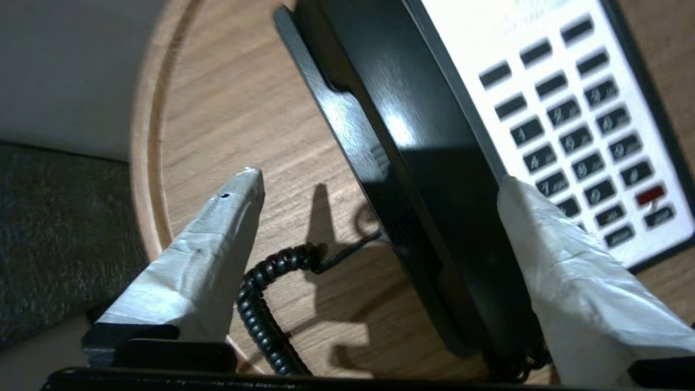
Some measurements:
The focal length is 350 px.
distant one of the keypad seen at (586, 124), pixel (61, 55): pixel (61, 55)
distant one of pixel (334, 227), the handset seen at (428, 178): pixel (334, 227)
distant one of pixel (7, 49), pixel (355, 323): pixel (7, 49)
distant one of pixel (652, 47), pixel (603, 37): pixel (652, 47)
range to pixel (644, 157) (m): 0.17
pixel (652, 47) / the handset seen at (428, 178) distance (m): 0.19
